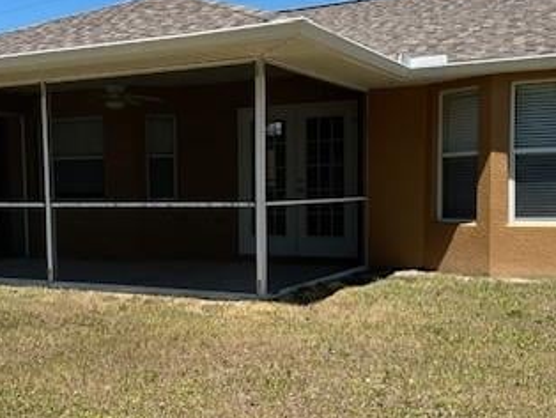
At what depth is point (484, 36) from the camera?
10.5 metres

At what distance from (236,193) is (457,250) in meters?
3.60

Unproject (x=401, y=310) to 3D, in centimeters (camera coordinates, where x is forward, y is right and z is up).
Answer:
(757, 118, -99)

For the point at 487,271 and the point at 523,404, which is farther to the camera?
the point at 487,271

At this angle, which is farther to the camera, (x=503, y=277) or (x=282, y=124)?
(x=282, y=124)

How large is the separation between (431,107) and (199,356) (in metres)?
5.84

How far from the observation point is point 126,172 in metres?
12.3

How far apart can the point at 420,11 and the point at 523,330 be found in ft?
24.5

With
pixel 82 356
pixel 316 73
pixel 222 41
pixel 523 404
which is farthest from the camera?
pixel 316 73

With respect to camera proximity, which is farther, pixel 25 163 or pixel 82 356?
pixel 25 163

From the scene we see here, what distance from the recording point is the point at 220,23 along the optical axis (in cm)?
781

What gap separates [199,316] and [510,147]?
15.2ft

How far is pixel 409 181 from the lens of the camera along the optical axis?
10484mm

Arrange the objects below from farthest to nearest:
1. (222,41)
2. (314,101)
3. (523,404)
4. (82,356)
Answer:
1. (314,101)
2. (222,41)
3. (82,356)
4. (523,404)

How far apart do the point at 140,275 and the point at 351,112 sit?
3.96m

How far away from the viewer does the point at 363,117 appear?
11086 millimetres

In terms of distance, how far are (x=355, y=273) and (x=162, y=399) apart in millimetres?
5968

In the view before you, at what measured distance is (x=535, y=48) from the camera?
945 centimetres

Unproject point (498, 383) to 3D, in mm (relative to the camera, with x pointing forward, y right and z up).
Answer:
(5077, 1415, -1128)

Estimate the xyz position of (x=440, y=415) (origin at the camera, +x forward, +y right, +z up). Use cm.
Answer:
(442, 91, -117)

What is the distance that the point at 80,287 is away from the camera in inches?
362

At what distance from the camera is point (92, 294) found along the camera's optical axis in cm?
872

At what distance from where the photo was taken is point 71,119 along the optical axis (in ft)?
41.3
